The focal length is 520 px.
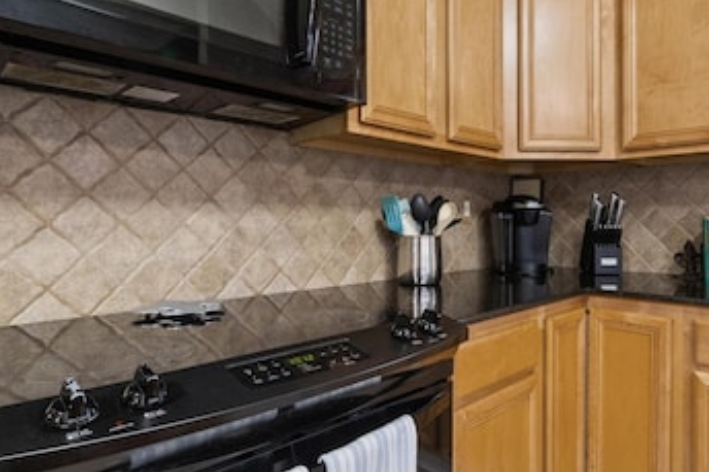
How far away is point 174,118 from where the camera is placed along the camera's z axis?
1.47 metres

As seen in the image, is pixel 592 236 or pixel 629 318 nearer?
pixel 629 318

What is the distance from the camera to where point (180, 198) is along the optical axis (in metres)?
1.47

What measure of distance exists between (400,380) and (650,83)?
5.14 feet

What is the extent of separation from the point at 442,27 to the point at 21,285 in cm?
139

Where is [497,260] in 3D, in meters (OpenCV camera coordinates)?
(0.65, 0.11, 2.25)

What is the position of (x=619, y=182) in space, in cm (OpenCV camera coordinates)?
(123, -25, 227)

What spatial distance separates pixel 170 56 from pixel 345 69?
0.44 metres

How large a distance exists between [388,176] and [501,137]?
0.46 meters

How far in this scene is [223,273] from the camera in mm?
1548

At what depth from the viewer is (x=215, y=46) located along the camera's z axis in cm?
111

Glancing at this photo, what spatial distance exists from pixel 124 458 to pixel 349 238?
1221mm

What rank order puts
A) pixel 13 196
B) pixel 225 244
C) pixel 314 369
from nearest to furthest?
pixel 314 369, pixel 13 196, pixel 225 244

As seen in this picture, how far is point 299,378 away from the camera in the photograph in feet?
2.91

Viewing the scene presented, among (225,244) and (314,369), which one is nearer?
(314,369)

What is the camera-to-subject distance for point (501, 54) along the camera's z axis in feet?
6.39

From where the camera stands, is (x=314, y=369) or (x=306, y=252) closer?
(x=314, y=369)

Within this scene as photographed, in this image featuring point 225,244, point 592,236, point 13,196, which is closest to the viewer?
point 13,196

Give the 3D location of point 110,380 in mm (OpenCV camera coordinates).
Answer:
(-374, 225, 854)

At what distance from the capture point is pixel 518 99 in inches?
77.0

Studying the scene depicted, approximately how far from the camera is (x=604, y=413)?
171cm

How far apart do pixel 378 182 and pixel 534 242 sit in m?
0.71

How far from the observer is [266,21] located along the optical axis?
119cm
